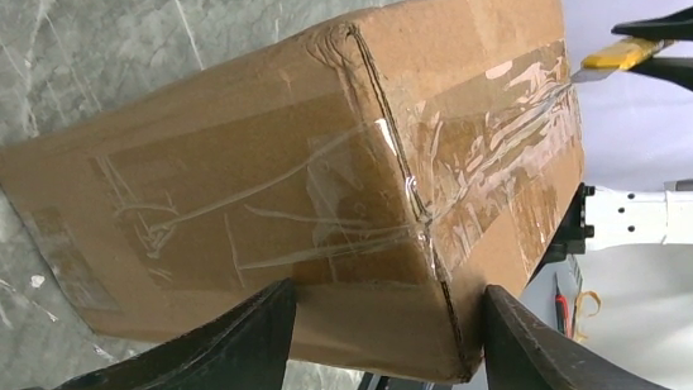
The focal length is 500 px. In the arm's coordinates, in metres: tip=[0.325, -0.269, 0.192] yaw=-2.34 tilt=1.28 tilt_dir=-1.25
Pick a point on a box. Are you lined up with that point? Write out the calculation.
Box: at (383, 161)
Where the gripper would land if lowered vertically: (383, 293)
Gap right in the image ≈ -0.033 m
Gap up in the image ≈ 0.029 m
Image right, in the arm's axes = (cos(yaw), sin(yaw)) = (cos(-2.34), sin(-2.34)) = (-0.696, -0.718)
Image up, in the arm's axes = (-sin(yaw), cos(yaw)) = (0.718, -0.696)
Move = gap right · image right + gap up · image up = -0.033 · (-0.696, -0.718) + 0.029 · (0.718, -0.696) = (0.044, 0.004) m
Goal = tip + move = (0.325, -0.269) + (0.044, 0.004) = (0.369, -0.265) m
Distance to move = √(0.044² + 0.004²) = 0.044 m
Lined up (within 0.02 m)? 0.044 ≥ 0.02, so no
